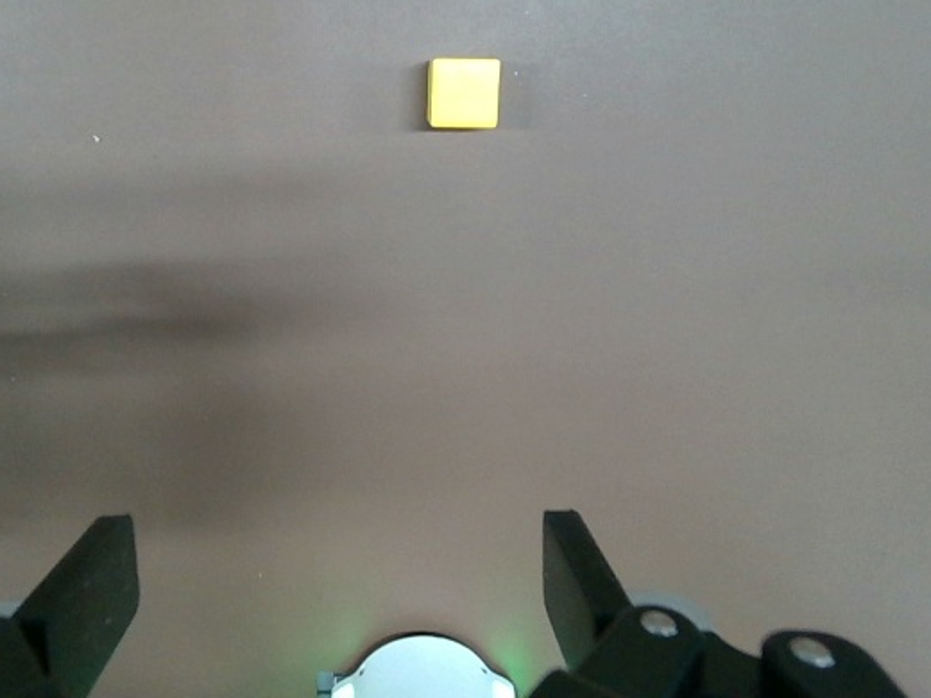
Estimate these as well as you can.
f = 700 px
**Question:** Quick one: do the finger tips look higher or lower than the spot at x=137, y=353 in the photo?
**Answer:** Lower.

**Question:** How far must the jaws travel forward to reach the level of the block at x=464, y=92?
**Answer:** 371 mm.

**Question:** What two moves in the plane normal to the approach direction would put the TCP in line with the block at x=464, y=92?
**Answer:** Right 73 mm, up 151 mm.

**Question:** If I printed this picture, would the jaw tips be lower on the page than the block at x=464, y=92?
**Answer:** Yes.

